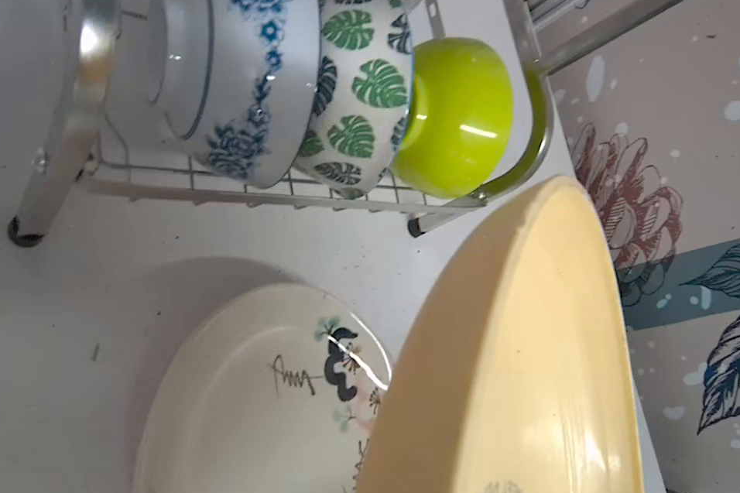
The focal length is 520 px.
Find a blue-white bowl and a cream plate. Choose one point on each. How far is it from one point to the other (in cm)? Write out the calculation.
Blue-white bowl: pixel (232, 25), depth: about 22.3 cm
Cream plate: pixel (274, 387), depth: about 32.2 cm
Difference across the image: about 17.2 cm
Depth difference = 32.2 - 22.3 = 9.9 cm
Distance = sqrt(difference across the image^2 + depth difference^2) = sqrt(17.2^2 + 9.9^2) = 19.8 cm
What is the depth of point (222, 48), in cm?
22.5
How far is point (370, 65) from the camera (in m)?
0.265
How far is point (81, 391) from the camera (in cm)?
26.8
